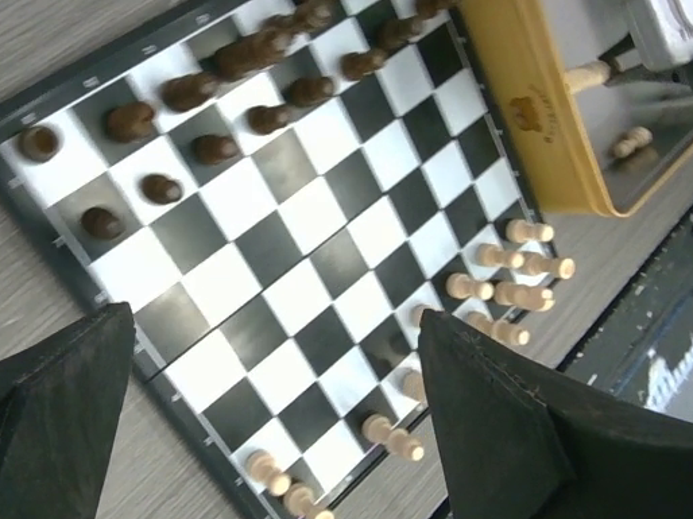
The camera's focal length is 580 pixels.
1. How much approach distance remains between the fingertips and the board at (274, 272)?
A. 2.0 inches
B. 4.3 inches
B
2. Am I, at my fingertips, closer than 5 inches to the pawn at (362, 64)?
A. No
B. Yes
A
